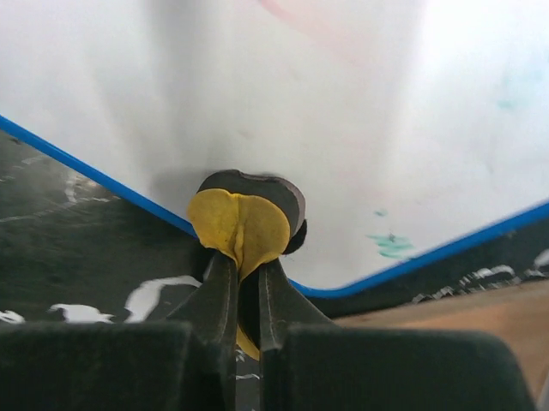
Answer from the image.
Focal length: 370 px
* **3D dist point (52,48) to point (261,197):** 8.5 cm
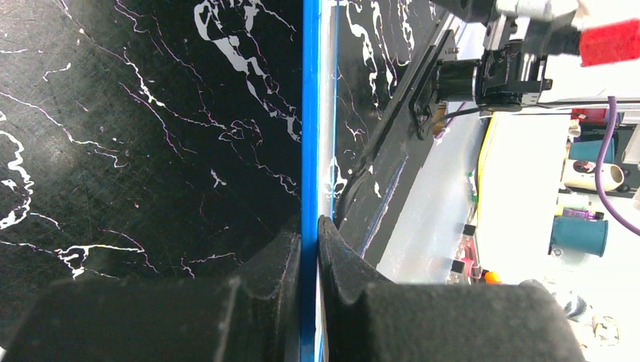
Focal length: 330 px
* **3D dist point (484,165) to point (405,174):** 46.6 cm
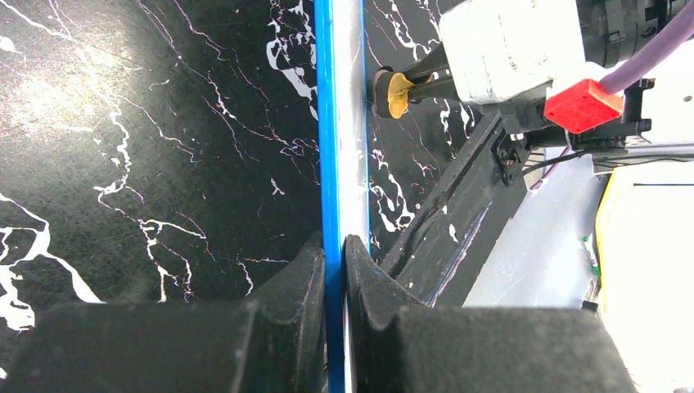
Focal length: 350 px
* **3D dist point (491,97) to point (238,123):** 16.7 cm
